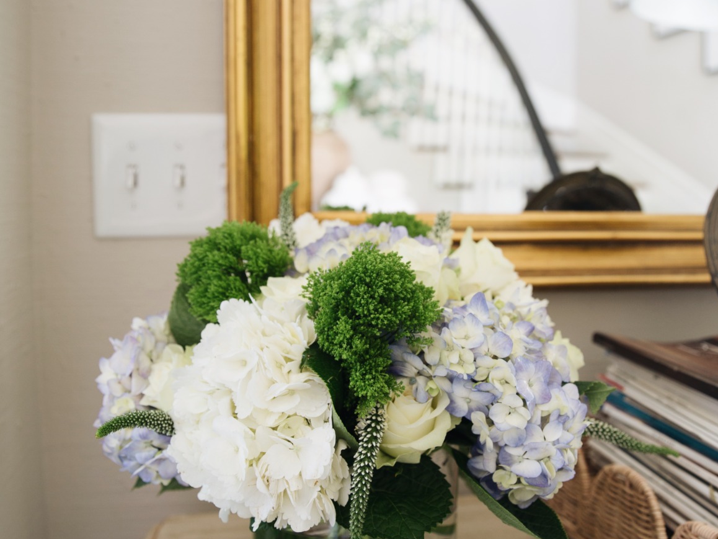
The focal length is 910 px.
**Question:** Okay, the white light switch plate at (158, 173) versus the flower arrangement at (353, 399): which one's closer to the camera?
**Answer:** the flower arrangement

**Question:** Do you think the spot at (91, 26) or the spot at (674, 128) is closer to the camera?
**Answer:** the spot at (91, 26)

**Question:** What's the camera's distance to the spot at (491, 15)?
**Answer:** 0.943 metres

